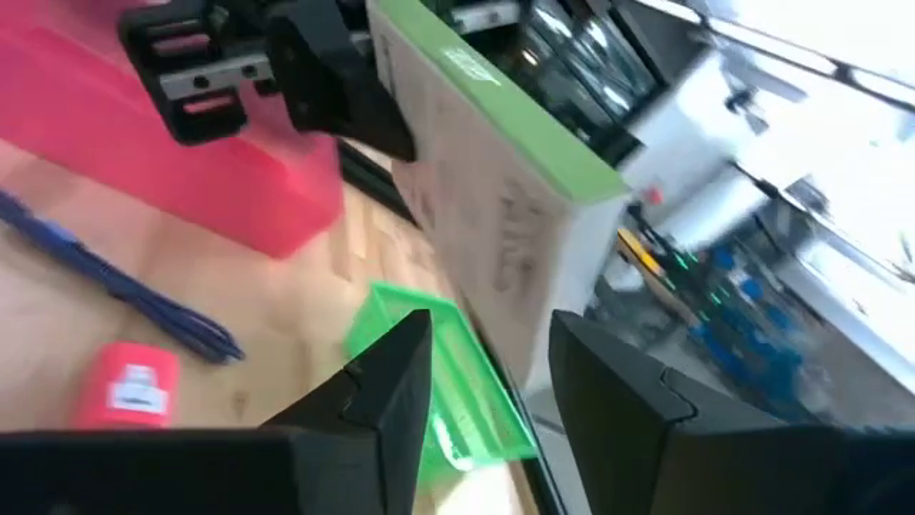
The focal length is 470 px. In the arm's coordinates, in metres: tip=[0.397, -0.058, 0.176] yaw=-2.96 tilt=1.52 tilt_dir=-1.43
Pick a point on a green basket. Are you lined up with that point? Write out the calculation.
Green basket: pixel (478, 434)
Going straight down, the gripper lands at: (499, 332)
Offset right in the image ≈ 0.160 m, after correcting for the viewing angle (in raw pixels, the point is left of the landing spot)
Offset up in the image ≈ 0.199 m, after correcting for the viewing angle (in raw pixels, the point is below the landing spot)
Image right, in the arm's axes = (cos(yaw), sin(yaw)) = (cos(-2.96), sin(-2.96)) = (-0.984, -0.181)
Image up, in the arm's axes = (-sin(yaw), cos(yaw)) = (0.181, -0.984)
Move = offset right * image right + offset up * image up = 0.160 * (-0.984, -0.181) + 0.199 * (0.181, -0.984) = (-0.121, -0.225) m
Goal = tip + move = (0.397, -0.058) + (-0.121, -0.225) = (0.276, -0.283) m
Length of the move = sqrt((-0.121)^2 + (-0.225)^2) = 0.255 m
Lined up (within 0.02 m)? 0.255 >= 0.02, so no
